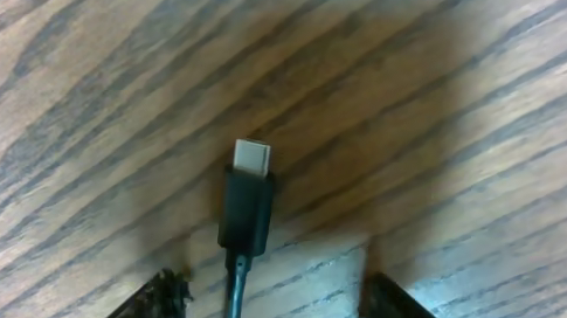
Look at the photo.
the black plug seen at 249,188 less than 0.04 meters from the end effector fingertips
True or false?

True.

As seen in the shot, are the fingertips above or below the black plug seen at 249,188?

Below.

